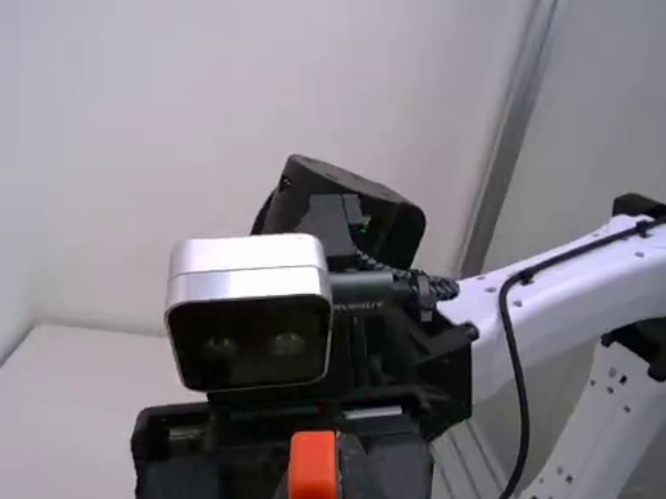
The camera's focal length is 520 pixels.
> How far off is pixel [427, 340] from whoever took this picture?
about 10.6 inches
> How far does pixel [290, 369] lie from the point of view of this shot?
about 6.0 inches
> For this image, is pixel [397, 11] less than 20 inches away from the camera?
no
> What's the range from the camera to pixel [322, 36]?
about 32.3 inches
> How far does pixel [190, 191] lie from the point of view of this shot?
about 35.3 inches
> Under 3 inches from the camera, pixel [192, 278]?
no
> Estimate the distance that separates pixel [290, 369] and pixel [190, 191].
about 31.2 inches
